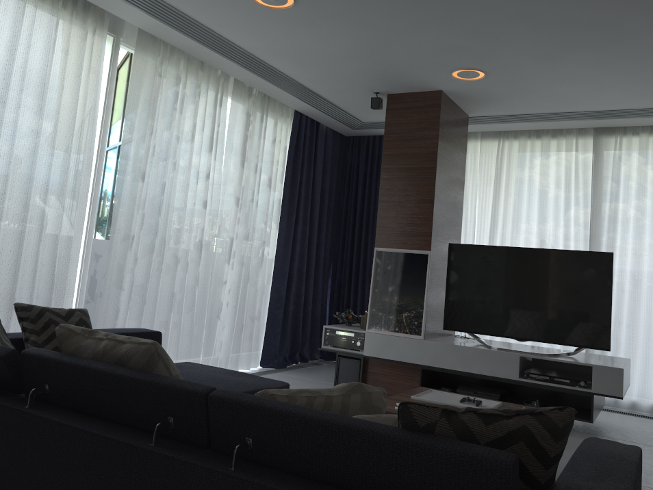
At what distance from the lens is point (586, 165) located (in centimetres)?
576

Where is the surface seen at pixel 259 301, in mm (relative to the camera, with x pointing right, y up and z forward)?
(-633, -531, 5800)

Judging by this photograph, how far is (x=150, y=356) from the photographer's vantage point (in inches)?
74.1

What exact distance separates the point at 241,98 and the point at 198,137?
709mm

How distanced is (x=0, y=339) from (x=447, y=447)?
1939 millimetres

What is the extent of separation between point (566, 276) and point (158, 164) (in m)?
3.17

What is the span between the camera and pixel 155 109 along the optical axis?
14.4 ft

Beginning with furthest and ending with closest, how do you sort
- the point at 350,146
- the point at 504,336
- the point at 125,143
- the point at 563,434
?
the point at 350,146, the point at 504,336, the point at 125,143, the point at 563,434

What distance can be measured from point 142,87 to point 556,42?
2883mm

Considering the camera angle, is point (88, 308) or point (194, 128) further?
point (194, 128)

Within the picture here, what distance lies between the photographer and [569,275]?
14.8ft

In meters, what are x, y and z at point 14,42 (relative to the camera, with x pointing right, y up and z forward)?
(-1.83, 1.19, 3.48)

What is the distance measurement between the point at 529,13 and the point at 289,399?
2.78 m

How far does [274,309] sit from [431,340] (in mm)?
1747

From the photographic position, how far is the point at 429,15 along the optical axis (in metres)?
3.56

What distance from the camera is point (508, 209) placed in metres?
6.13

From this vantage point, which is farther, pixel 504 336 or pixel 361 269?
pixel 361 269

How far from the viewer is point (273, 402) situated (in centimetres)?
161

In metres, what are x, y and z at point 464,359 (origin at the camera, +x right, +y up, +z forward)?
(1.04, -0.86, 4.64)

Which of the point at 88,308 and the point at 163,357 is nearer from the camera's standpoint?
the point at 163,357

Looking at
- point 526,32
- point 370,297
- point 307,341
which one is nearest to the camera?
point 526,32

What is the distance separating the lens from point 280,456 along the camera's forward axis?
1.58 m

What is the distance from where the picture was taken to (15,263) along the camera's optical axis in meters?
3.62
